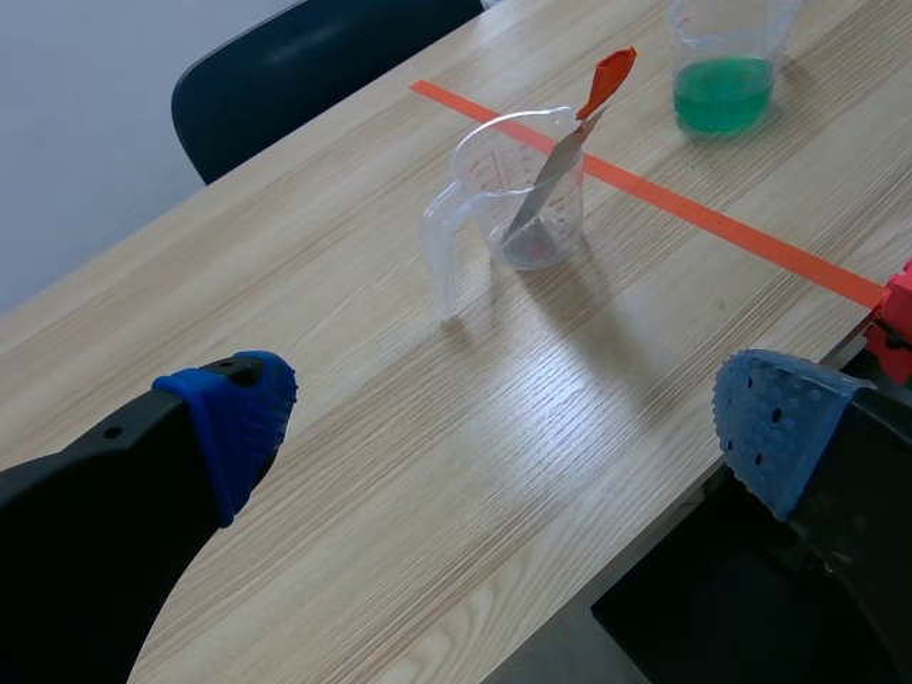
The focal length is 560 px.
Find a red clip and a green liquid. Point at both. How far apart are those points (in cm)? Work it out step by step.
Red clip: pixel (888, 335), depth ≈ 31.9 cm
Green liquid: pixel (723, 93), depth ≈ 43.6 cm
Difference in the image plane ≈ 19.9 cm
Depth difference = 43.6 − 31.9 = 11.7 cm
Total distance = √(difference in the image plane² + depth difference²) = √(19.9² + 11.7²) = 23.1 cm
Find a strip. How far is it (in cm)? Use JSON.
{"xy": [815, 270], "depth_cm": 35.9}
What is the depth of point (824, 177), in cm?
40.4
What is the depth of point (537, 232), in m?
0.390
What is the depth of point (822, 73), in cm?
47.3
